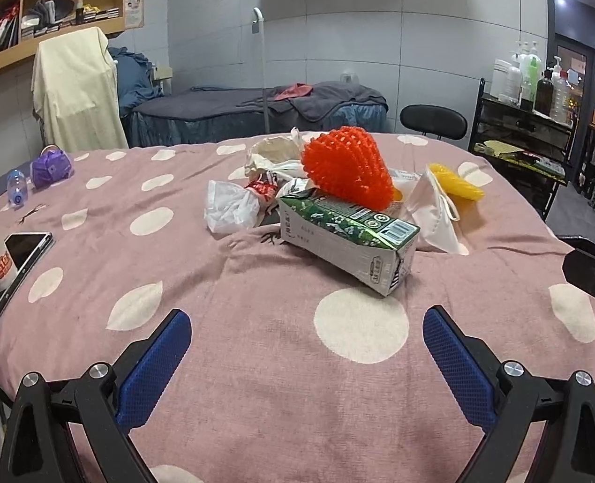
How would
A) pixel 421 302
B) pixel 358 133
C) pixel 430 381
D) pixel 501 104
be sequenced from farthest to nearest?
pixel 501 104, pixel 358 133, pixel 421 302, pixel 430 381

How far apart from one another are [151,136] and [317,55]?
1.119m

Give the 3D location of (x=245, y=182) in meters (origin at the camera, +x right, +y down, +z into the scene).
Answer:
(-0.082, -0.092, 0.443)

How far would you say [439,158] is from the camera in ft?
1.491

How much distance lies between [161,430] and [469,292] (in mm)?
247

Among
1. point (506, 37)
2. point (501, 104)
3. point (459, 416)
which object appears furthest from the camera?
point (506, 37)

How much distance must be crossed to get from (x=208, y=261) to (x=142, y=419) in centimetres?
20.3

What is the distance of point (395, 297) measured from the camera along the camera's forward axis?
0.697ft

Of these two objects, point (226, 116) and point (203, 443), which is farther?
point (226, 116)

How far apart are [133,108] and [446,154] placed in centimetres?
202.1

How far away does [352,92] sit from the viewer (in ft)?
3.535

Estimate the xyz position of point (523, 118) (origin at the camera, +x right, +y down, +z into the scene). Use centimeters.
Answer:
(68.6, -36.7, 61.5)

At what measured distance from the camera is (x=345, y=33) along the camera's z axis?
4.086 ft

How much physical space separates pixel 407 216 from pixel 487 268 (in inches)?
4.10

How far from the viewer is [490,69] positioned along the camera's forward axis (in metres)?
0.904

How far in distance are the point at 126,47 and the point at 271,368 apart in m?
2.982

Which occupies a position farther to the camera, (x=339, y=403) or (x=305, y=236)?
(x=305, y=236)

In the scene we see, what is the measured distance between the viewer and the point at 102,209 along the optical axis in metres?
0.403

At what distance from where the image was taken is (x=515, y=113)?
0.631 metres

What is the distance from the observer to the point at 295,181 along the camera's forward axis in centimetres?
33.1

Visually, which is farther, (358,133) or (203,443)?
(358,133)

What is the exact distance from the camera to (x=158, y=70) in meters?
2.129

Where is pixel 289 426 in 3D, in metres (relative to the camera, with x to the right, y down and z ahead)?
(-0.006, 0.108, 0.143)
